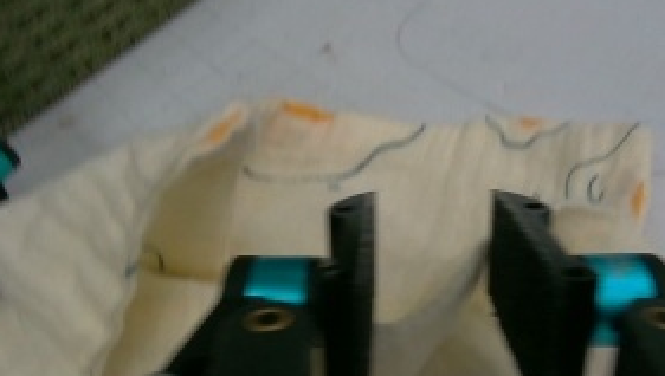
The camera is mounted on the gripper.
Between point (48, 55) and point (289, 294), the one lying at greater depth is point (48, 55).
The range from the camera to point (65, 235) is 5.1 inches.
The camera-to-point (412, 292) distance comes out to 6.1 inches.
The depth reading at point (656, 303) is 2.6 inches.
